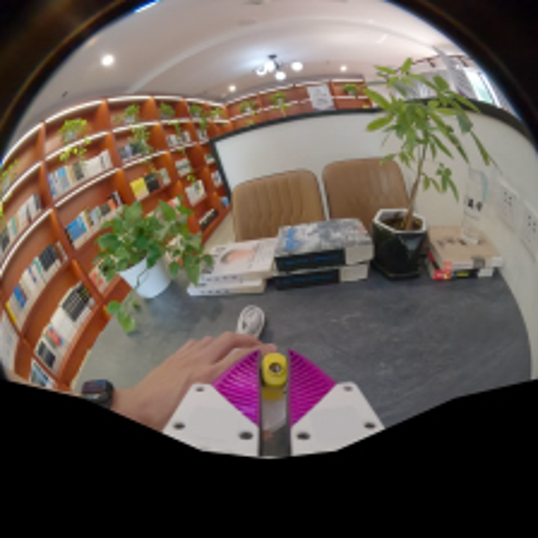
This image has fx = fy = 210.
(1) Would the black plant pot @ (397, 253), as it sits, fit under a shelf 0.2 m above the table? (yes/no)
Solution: Yes.
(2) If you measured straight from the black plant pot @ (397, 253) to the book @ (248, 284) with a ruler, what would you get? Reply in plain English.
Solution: Around 0.337 m.
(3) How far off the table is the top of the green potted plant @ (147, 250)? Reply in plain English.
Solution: It reaches 0.268 m.
